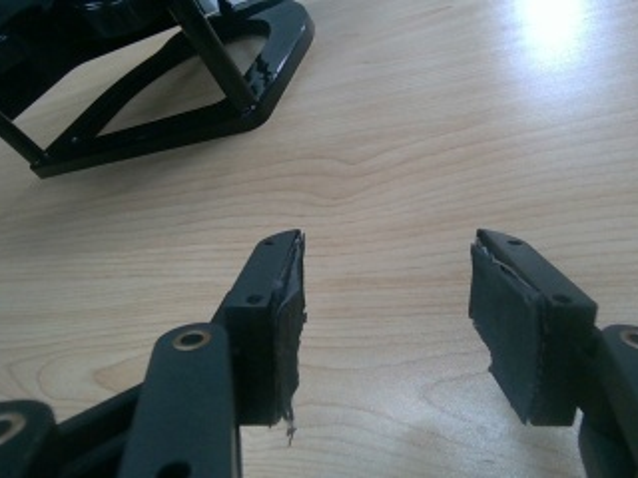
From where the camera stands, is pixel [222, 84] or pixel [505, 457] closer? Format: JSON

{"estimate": "pixel [505, 457]"}

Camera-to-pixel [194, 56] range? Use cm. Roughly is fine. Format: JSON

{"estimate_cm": 48}

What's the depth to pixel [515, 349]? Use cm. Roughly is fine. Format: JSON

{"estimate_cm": 8}

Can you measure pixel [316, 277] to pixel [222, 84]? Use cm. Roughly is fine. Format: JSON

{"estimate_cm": 17}

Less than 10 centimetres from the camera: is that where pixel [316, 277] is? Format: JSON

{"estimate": false}

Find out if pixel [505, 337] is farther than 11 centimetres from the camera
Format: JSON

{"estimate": false}

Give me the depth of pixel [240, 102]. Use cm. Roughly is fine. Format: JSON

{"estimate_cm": 30}

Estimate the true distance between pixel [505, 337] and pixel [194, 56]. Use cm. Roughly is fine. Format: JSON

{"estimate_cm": 48}

